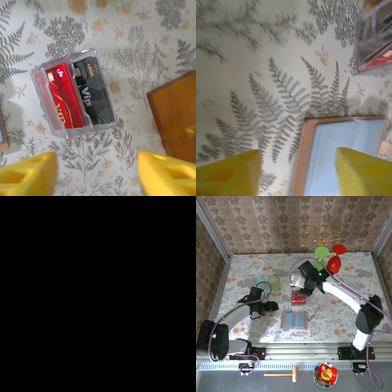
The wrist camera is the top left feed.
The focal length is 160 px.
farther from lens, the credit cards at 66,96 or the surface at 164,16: The surface at 164,16
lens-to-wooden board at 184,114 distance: 30.1 cm
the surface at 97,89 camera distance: 20.1 cm
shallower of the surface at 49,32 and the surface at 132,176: The surface at 49,32
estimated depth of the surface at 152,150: 30.4 cm
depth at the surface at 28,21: 22.3 cm
